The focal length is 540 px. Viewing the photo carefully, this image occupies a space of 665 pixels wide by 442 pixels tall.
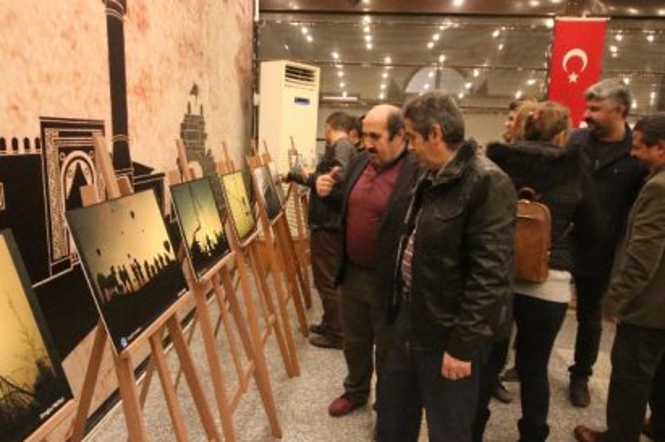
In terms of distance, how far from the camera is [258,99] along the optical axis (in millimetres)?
6174

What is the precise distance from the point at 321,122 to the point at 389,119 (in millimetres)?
5171

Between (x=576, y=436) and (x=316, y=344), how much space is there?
166 cm

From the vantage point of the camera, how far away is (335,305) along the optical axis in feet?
12.1

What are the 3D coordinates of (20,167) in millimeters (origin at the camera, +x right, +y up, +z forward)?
(-1193, 202, 2020)

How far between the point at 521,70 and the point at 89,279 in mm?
6485

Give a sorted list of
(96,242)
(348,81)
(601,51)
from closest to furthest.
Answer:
(96,242)
(601,51)
(348,81)

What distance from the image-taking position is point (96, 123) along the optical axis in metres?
2.58

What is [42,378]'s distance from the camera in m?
1.04

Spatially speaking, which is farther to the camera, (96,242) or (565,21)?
(565,21)

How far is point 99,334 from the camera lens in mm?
1484

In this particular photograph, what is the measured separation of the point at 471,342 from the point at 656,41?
6362 millimetres

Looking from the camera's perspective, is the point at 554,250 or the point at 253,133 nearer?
the point at 554,250

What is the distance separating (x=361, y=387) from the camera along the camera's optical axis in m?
2.83

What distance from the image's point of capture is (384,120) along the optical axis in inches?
95.9

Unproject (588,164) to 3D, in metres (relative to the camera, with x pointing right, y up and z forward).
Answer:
(1.05, 0.23, 2.32)

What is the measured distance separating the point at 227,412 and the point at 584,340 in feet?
7.04

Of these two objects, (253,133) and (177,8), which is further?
(253,133)

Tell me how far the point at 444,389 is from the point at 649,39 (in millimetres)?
6293

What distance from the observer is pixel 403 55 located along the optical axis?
6832 mm

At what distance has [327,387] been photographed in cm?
306

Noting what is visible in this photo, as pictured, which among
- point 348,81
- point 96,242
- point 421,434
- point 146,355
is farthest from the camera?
point 348,81

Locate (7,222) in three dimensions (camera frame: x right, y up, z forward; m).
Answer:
(-1.21, -0.01, 1.95)
